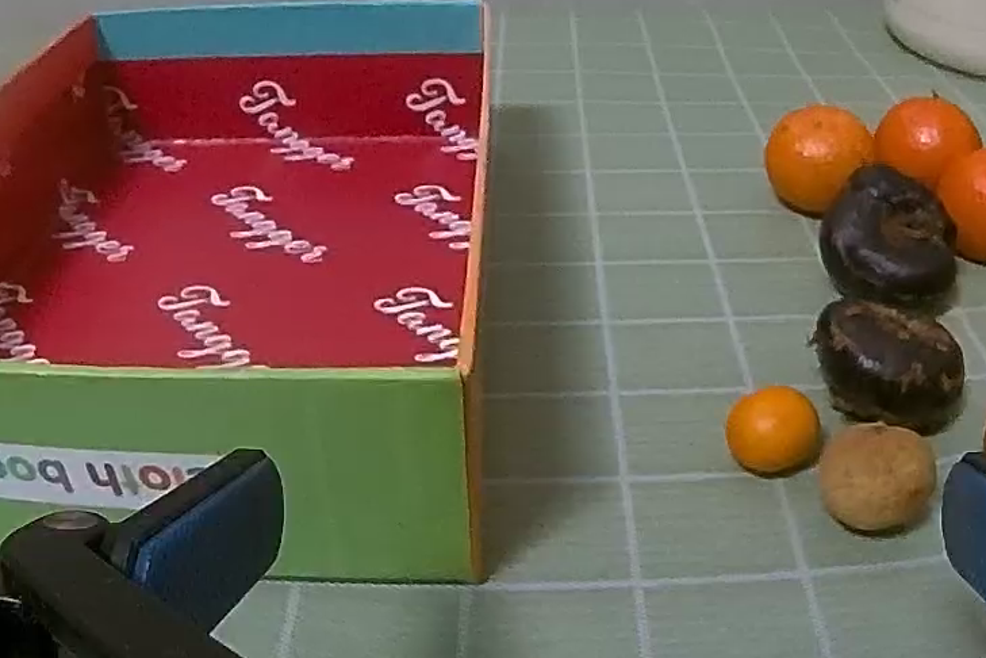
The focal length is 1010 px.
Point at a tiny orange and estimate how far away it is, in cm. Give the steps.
Location: (770, 432)
Opposite edges: (728, 446), (818, 416)
Span in the image = sqrt((818 - 728)**2 + (446 - 416)**2) = 95 px
True span ~ 2.3 cm
Depth = focal length * true span / span in the image = 1010 * 2.3 / 95 = 24.5 cm
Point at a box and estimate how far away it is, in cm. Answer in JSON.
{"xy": [199, 237], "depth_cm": 32.1}
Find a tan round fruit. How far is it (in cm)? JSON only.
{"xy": [875, 469], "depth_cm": 21.0}
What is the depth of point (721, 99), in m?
0.454
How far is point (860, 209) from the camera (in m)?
0.305
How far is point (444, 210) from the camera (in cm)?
34.8
